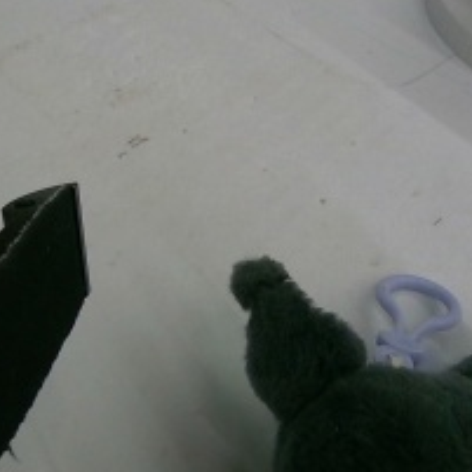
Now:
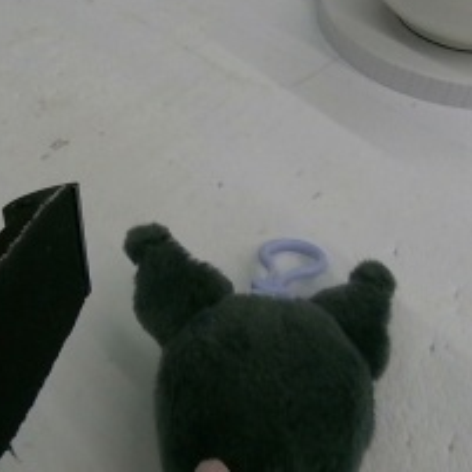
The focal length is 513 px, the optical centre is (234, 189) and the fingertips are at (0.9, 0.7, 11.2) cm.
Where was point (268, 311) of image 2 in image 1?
[434, 400]
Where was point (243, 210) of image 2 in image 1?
[351, 234]
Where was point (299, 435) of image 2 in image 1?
out of view
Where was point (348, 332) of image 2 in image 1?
out of view
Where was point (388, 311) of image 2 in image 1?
out of view
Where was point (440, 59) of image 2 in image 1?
out of view
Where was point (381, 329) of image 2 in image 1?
out of view
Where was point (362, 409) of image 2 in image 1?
out of view
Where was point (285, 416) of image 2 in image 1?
out of view
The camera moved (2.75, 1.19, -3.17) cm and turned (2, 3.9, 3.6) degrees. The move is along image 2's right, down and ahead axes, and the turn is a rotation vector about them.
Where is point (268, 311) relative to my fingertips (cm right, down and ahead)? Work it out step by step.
Match in image 1: (434, 400)
Lens distortion: small
Without the rotation = (434, 400) rotated by (-2, -3.9, -3.6) degrees = (410, 404)
Shift in x = 410 - 268 = 142 px
Pixels from centre = 410 - 234 = 176 px
Depth = (focal length × move right - pixels from centre × move ahead) / shift = (513 × 2.75 - 176 × (-3.17)) / 142 = (1410.75 - (-557.92)) / 142 = 1968.67 / 142 = 13.9 cm
Right of the camera = (x - centre x) × depth / focal length = (268 - 234) × 13.9 / 513 = 0.9 cm
Down from the camera = (y - centre y) × depth / focal length = (311 - 189) × 13.9 / 513 = 3.3 cm
Offset = (right, down, depth) - fingertips = (0.9, 3.3, 13.9) - (0.9, 0.7, 11.2) = (0.0, 2.6, 2.7) cm
Would the fingertips close on that exact spot? no
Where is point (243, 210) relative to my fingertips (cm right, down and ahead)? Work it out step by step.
Match in image 1: (351, 234)
Lens distortion: small
Without the rotation = (351, 234) rotated by (-2, -3.9, -3.6) degrees = (318, 245)
Shift in x = 318 - 243 = 75 px
Pixels from centre = 318 - 234 = 84 px
Depth = (focal length × move right - pixels from centre × move ahead) / shift = (513 × 2.75 - 84 × (-3.17)) / 75 = (1410.75 - (-266.28)) / 75 = 1677.03 / 75 = 22.4 cm
Right of the camera = (x - centre x) × depth / focal length = (243 - 234) × 22.4 / 513 = 0.4 cm
Down from the camera = (y - centre y) × depth / focal length = (210 - 189) × 22.4 / 513 = 0.9 cm
Offset = (right, down, depth) - fingertips = (0.4, 0.9, 22.4) - (0.9, 0.7, 11.2) = (-0.5, 0.2, 11.2) cm
Would the fingertips close on that exact spot? no
